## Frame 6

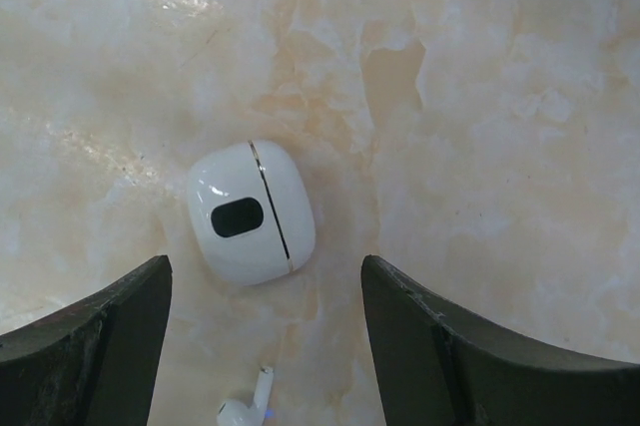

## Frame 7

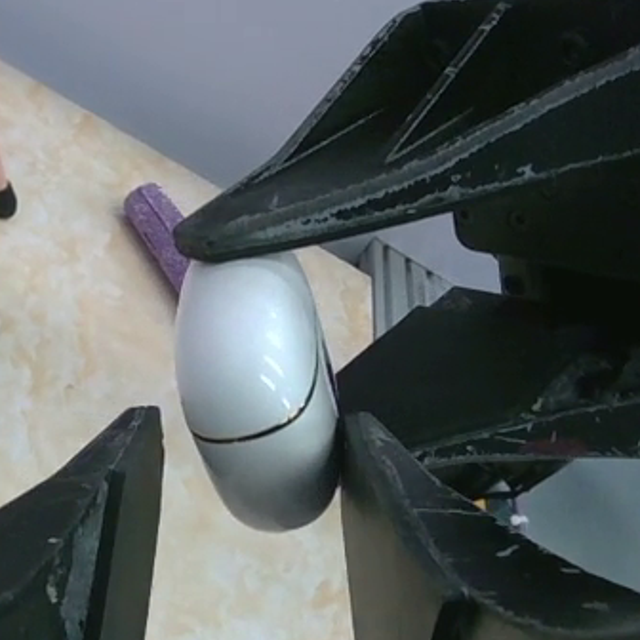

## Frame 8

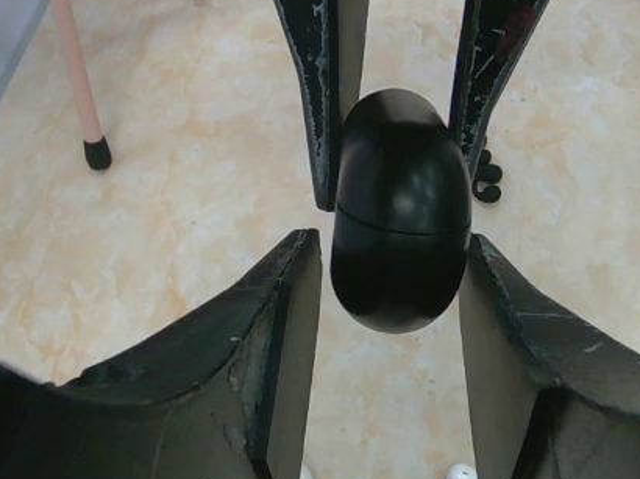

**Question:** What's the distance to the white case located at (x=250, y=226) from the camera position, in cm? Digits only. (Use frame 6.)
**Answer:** 15.6

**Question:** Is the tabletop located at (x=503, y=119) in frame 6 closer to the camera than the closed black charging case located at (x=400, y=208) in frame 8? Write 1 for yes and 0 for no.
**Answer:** 0

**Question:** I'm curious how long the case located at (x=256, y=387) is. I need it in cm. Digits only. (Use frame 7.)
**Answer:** 4.5

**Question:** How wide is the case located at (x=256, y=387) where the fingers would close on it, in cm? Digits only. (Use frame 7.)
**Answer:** 2.5

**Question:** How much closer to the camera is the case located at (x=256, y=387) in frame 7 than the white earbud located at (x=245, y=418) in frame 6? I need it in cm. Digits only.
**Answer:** 4.4

